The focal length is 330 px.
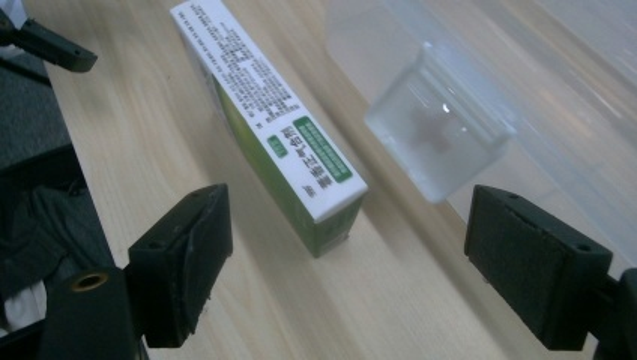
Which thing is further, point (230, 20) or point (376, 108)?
point (376, 108)

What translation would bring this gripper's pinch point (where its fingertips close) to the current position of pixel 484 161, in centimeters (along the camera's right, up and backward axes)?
(7.1, 1.5, -4.3)

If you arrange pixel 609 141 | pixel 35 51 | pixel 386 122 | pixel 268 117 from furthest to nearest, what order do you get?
pixel 609 141, pixel 35 51, pixel 386 122, pixel 268 117

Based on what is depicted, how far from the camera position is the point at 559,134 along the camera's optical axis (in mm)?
263

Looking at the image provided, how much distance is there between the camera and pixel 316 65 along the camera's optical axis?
0.281 metres

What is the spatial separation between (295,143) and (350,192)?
32 millimetres

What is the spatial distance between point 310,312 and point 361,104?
0.163 meters

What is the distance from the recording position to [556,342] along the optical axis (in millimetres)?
68

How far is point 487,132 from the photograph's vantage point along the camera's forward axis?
150 mm

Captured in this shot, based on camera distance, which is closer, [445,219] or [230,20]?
[230,20]

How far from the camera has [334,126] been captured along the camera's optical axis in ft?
0.844

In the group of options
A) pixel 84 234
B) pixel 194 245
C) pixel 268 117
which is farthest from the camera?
pixel 84 234

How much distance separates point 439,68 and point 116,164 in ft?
0.740

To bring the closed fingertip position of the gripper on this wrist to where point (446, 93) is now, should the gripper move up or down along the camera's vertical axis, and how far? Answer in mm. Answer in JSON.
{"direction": "up", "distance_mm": 49}

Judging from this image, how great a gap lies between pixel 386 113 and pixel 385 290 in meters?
0.111

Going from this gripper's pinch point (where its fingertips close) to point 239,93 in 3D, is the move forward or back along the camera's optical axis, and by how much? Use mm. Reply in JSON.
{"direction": "forward", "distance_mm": 39}

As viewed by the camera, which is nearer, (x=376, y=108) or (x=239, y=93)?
(x=239, y=93)

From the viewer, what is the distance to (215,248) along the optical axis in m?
0.085

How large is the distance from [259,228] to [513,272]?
0.169m

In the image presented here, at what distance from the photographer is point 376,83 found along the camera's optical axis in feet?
0.785

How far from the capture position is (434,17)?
0.310 metres

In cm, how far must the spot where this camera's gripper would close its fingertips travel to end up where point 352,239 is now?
11.5

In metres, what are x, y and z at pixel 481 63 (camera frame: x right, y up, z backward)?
(0.146, 0.103, -0.289)

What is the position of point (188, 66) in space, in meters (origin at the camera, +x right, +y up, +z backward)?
(-0.109, 0.096, -0.275)

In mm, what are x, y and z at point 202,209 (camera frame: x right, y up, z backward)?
(-28, -7, -79)

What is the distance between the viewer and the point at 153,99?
0.261 meters

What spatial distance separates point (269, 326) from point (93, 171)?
16.7cm
